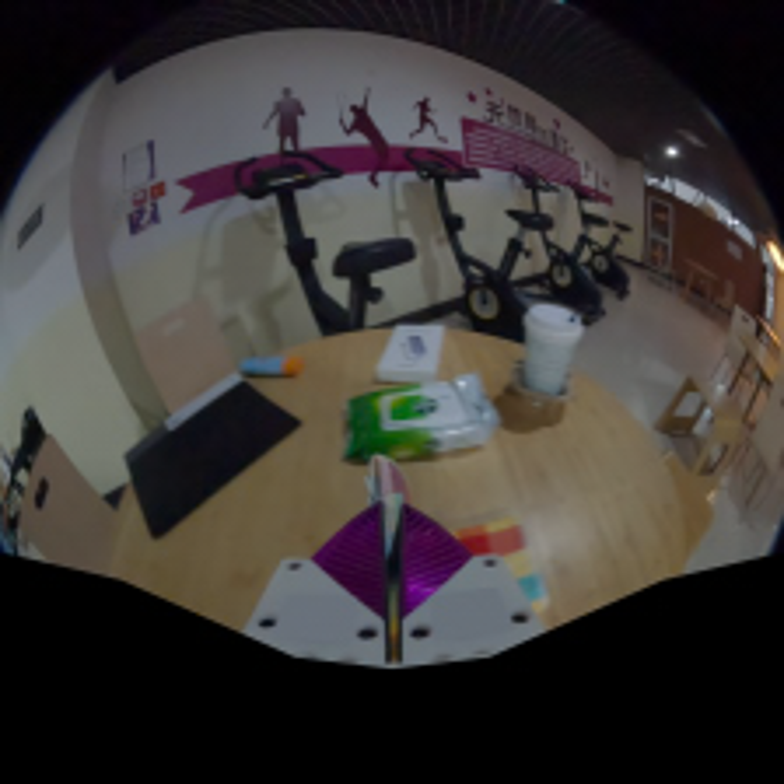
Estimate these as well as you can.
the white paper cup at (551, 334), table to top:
153 mm.
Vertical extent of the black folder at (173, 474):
17 mm.
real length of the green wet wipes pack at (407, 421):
207 mm.
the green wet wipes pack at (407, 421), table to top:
46 mm.
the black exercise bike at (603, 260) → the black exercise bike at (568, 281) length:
1385 mm.
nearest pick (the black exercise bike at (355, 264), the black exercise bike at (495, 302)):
The black exercise bike at (355, 264).
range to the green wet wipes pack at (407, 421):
414 mm.
